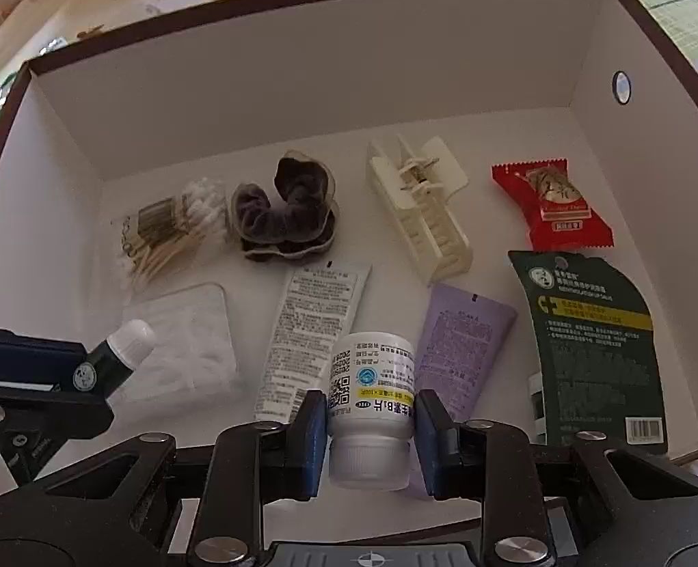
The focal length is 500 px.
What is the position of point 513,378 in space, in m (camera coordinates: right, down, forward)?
(0.082, 0.048, 0.245)

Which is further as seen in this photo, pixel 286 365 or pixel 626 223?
pixel 626 223

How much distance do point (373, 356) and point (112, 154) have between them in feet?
0.86

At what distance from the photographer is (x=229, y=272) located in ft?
0.95

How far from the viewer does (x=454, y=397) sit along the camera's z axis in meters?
0.23

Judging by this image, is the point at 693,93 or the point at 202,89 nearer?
the point at 693,93

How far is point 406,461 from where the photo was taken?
0.430ft

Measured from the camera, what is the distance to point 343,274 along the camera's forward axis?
27.8 cm

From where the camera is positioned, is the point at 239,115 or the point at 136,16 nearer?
the point at 239,115

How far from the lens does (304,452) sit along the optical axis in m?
0.10

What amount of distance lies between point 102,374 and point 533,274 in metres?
0.20

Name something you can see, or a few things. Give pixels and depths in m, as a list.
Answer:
- small rigid bottle (370, 409): 0.131 m
- box (304, 81): 0.285 m

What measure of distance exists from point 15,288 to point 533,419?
0.27 metres

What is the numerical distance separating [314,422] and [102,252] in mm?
246

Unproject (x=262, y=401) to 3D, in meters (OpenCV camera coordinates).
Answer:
(-0.041, 0.055, 0.233)

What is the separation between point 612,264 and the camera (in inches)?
10.61

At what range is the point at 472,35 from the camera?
0.27 m

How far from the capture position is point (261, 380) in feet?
0.80
